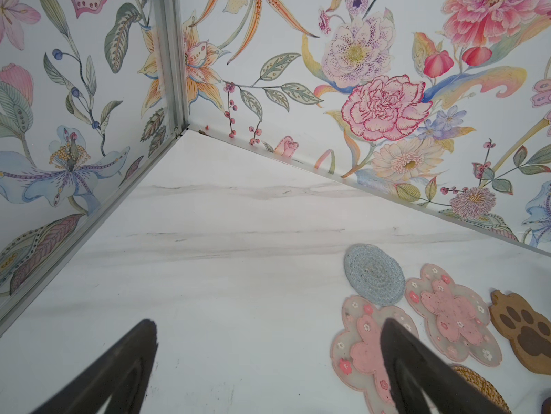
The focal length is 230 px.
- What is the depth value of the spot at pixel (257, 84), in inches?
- It's roughly 19.4in from the lens.
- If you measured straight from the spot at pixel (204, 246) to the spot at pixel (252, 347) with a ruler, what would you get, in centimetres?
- About 15.7cm apart.
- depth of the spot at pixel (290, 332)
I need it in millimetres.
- The camera is 331mm from the spot at pixel (290, 332).
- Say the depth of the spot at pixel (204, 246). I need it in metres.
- 0.379m from the camera.
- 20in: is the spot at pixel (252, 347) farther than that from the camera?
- no
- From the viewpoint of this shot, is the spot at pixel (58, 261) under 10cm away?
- no
